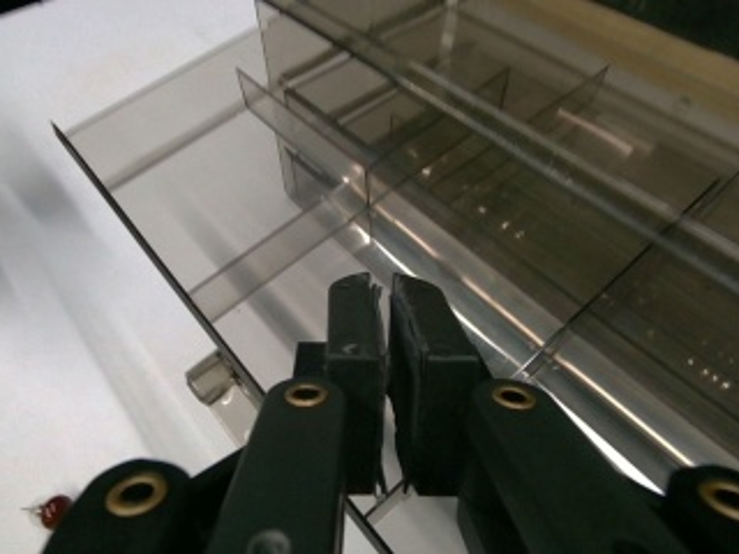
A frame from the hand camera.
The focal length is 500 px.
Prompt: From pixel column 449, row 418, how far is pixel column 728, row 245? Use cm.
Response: roughly 7.9 cm

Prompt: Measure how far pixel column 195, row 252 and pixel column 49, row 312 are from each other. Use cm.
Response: roughly 7.3 cm

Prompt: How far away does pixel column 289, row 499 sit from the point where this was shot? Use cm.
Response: roughly 5.1 cm

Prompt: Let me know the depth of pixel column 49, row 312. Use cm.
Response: roughly 22.4 cm

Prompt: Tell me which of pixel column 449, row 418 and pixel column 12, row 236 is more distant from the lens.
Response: pixel column 12, row 236

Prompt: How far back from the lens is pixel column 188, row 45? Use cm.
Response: roughly 35.3 cm

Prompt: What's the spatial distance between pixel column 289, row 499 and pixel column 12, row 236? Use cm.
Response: roughly 27.2 cm

